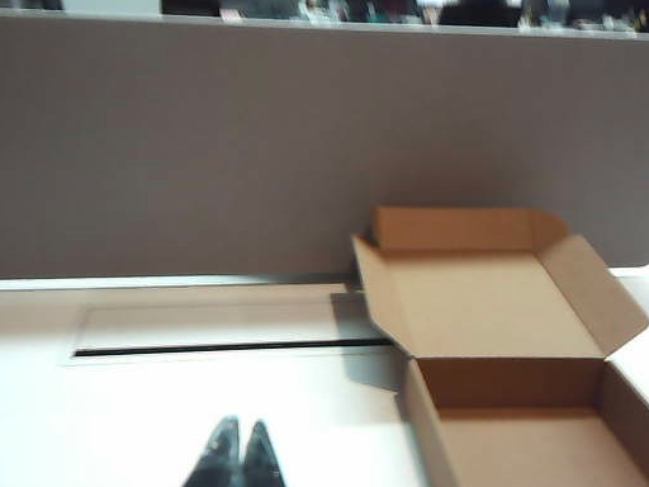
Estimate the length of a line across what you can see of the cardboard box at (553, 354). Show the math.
Real span ≈ 25.5 cm
Edge pixels: (405, 404), (647, 323)
Apparent span = √((647 − 405)² + (404 − 323)²) = 255 px
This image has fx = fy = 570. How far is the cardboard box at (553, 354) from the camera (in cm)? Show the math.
Depth = focal length × real span / apparent span = 570 × 25.5 / 255 = 57.0 cm
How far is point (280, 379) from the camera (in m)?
0.613
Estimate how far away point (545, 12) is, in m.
3.941
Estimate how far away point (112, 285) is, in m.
0.765
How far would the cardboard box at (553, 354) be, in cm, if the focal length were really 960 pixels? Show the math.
Depth = focal length × real span / apparent span = 960 × 25.5 / 255 = 96.0 cm
